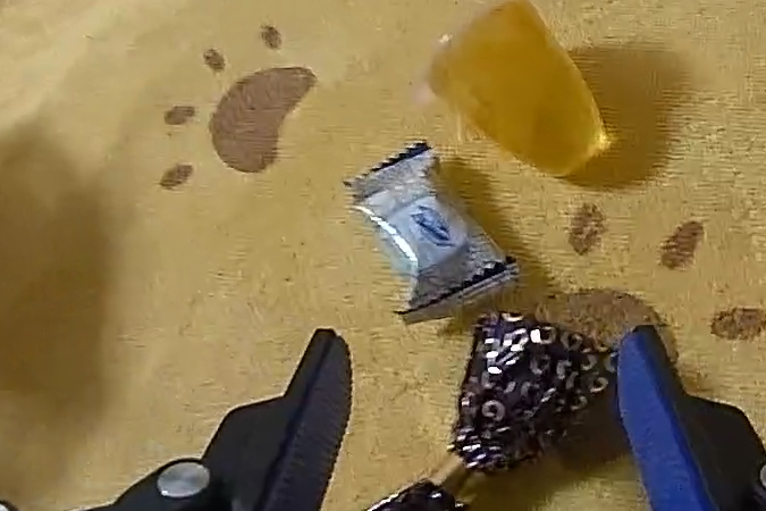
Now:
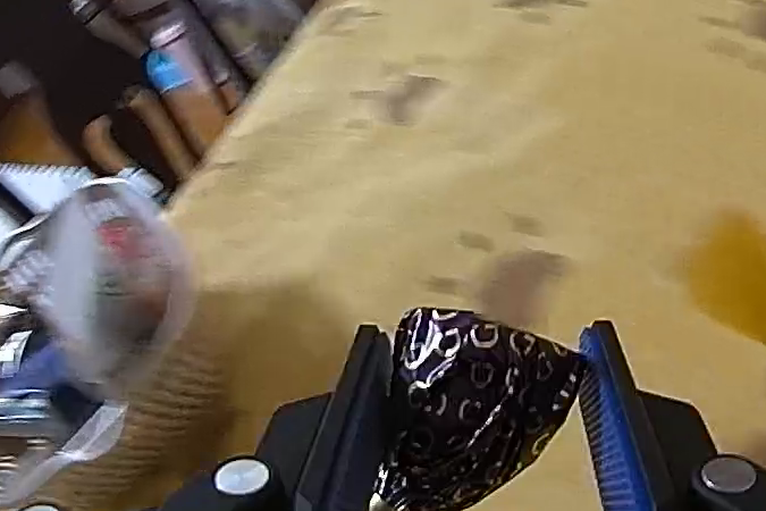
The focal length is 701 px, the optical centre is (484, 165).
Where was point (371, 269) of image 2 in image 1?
[106, 103]
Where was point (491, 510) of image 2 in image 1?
[236, 388]
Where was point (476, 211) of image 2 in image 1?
[221, 25]
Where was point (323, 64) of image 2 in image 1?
out of view
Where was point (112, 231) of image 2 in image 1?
out of view
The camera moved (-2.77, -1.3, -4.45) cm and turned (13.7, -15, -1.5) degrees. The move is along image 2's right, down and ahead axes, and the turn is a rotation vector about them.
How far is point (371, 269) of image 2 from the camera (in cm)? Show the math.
In image 1: (106, 103)
Lens distortion: too large to triangulate
Estimated depth ≈ 32.6 cm
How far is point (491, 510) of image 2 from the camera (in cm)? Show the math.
In image 1: (236, 388)
Lens distortion: too large to triangulate
Estimated depth ≈ 21.7 cm
